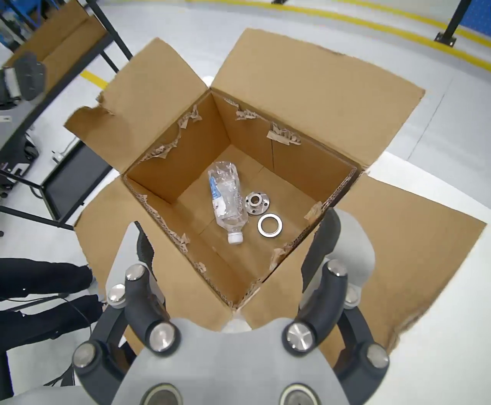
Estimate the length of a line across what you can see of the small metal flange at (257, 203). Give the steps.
True size ≈ 5.0 cm
Opposite edges: (257, 192), (257, 215)
Size in the image = 215 - 192 = 23 px
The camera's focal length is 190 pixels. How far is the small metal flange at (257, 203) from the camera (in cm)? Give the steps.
Distance from the camera = focal length * true size / size in the image = 190 * 5.0 / 23 = 41.3 cm
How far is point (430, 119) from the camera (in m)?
1.006
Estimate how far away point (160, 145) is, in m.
0.347
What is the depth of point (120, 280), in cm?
8.1
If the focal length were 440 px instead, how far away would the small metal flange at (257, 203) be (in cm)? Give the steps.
Distance from the camera = focal length * true size / size in the image = 440 * 5.0 / 23 = 95.7 cm
